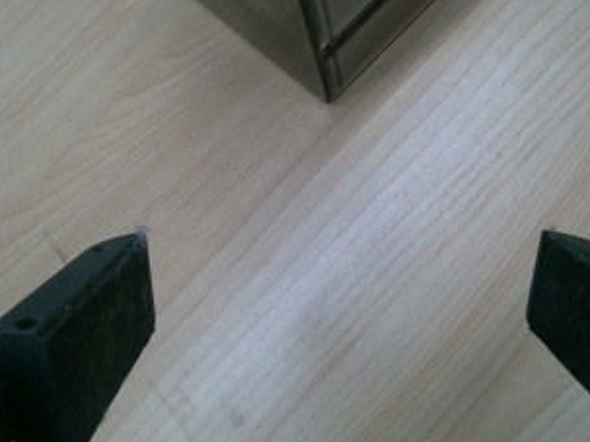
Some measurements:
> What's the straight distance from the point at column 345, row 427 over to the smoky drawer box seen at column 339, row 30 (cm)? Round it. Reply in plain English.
Straight-line distance, the point at column 345, row 427 to the smoky drawer box seen at column 339, row 30: 16 centimeters.
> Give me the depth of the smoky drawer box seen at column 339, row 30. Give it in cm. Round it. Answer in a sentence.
From the viewpoint of this photo, the smoky drawer box seen at column 339, row 30 is 17 centimeters away.
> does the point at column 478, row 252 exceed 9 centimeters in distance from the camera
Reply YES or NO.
YES
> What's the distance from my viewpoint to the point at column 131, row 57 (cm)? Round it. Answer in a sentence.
By my estimate, the point at column 131, row 57 is 24 centimeters from the camera.
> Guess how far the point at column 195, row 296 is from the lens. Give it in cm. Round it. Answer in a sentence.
Measured from the camera, the point at column 195, row 296 is 19 centimeters away.
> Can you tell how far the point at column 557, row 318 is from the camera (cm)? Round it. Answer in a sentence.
Measured from the camera, the point at column 557, row 318 is 9 centimeters away.
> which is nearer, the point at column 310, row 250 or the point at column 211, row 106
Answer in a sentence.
Of the point at column 310, row 250 and the point at column 211, row 106, the camera is closer to the point at column 310, row 250.
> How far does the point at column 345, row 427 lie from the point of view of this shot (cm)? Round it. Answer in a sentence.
The point at column 345, row 427 is at a depth of 17 centimeters.
